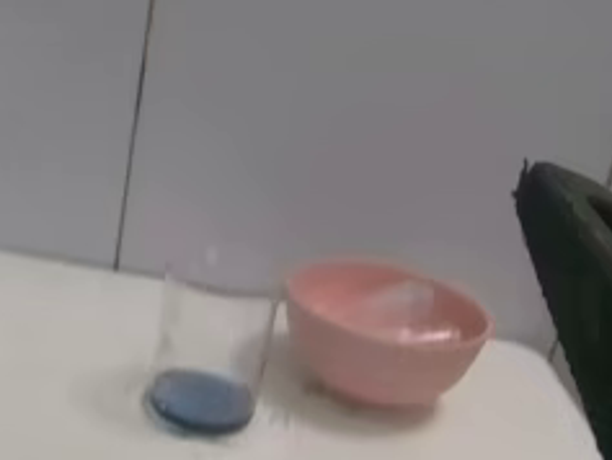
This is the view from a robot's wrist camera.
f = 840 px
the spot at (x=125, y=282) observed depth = 29.6 inches
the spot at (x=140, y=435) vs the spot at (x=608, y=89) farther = The spot at (x=608, y=89)
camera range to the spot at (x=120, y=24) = 27.5 inches
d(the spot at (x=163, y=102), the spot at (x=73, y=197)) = 4.9 inches
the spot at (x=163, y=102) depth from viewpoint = 28.4 inches
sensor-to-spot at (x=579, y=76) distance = 28.8 inches
